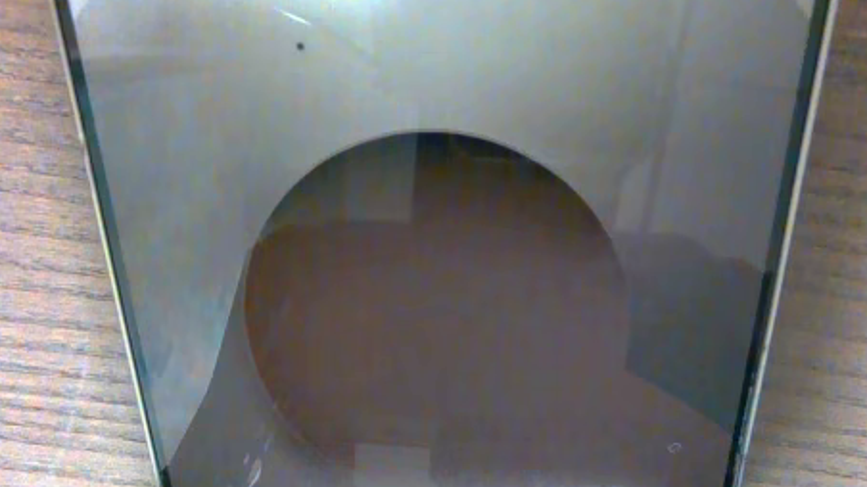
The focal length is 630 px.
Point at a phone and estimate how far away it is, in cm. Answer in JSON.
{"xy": [447, 179], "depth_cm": 7.6}
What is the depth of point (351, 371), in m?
0.086
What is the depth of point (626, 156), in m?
0.074
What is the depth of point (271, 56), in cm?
7.1
